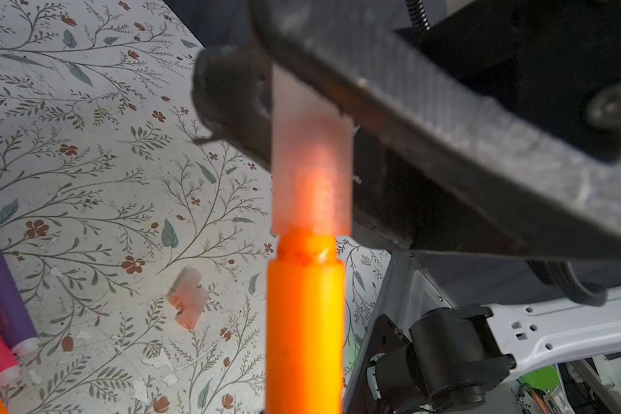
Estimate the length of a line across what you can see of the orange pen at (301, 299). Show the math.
Physical size ≈ 1.4 cm
Endpoints: (267, 299), (343, 301)
Size in the image = √((343 - 267)² + (301 - 299)²) = 76 px
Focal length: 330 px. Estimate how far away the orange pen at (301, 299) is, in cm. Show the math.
Depth = focal length × physical size / size in the image = 330 × 1.4 / 76 = 6.1 cm
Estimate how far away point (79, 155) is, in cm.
31.9
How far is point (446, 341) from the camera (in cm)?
31.8
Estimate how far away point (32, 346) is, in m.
0.216
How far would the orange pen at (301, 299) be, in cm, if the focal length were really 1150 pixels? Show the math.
Depth = focal length × physical size / size in the image = 1150 × 1.4 / 76 = 21.2 cm
